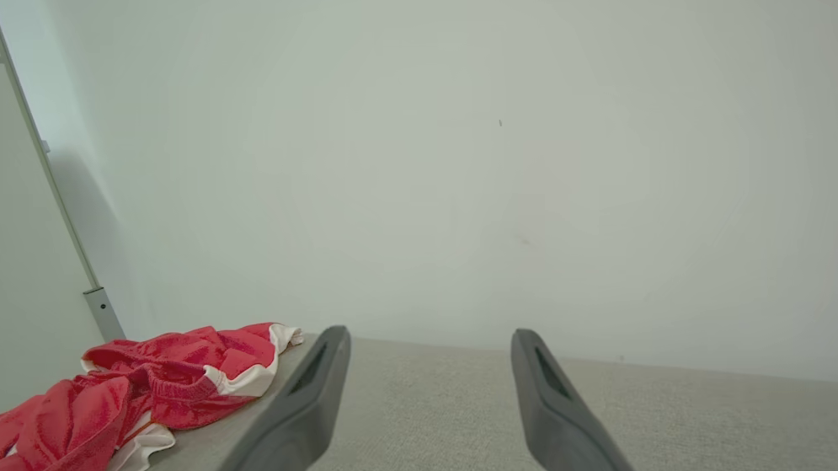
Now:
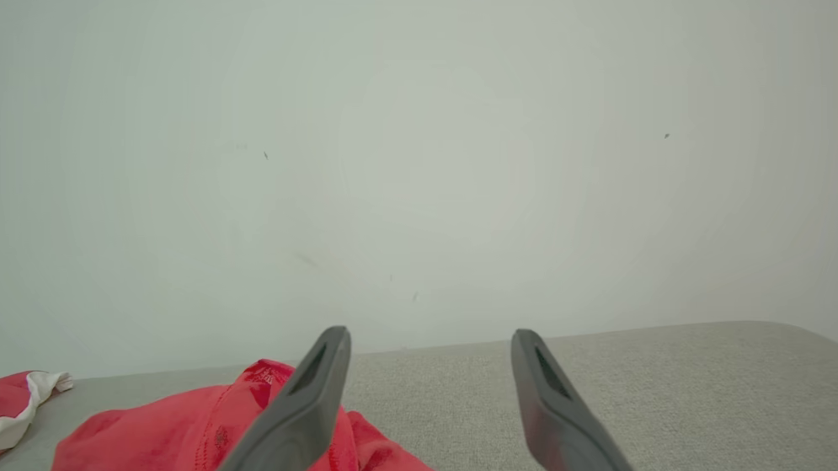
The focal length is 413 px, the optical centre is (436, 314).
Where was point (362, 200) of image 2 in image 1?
[606, 172]
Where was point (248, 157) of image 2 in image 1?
[482, 120]
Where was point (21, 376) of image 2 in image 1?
[264, 326]
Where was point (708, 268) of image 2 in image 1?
out of view
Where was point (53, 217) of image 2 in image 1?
[293, 178]
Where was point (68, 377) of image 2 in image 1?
[300, 333]
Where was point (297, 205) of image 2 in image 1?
[527, 175]
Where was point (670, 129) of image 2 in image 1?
out of view
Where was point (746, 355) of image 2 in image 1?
out of view
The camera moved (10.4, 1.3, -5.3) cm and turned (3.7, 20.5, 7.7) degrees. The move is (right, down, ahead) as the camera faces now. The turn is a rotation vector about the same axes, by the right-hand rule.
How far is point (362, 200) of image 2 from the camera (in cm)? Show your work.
Same point in image 1: (606, 172)
Lens distortion: small
Without the rotation = (606, 172) rotated by (-3.7, -20.5, -7.7) degrees = (432, 200)
Disparity in x = 432 - 362 = 70 px
Pixels from centre = 432 - 436 = -4 px
Depth = (focal length * move right - pixels from centre * move ahead) / disparity = (413 * 10.4 - (-4) * (-5.3)) / 70 = (4295.2 - 21.2) / 70 = 4274 / 70 = 61.1 cm
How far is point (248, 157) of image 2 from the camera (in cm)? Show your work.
Same point in image 1: (482, 120)
Lens distortion: small
Without the rotation = (482, 120) rotated by (-3.7, -20.5, -7.7) degrees = (308, 151)
Disparity in x = 308 - 248 = 60 px
Pixels from centre = 308 - 436 = -128 px
Depth = (focal length * move right - pixels from centre * move ahead) / disparity = (413 * 10.4 - (-128) * (-5.3)) / 60 = (4295.2 - 678.4) / 60 = 3616.8 / 60 = 60.3 cm
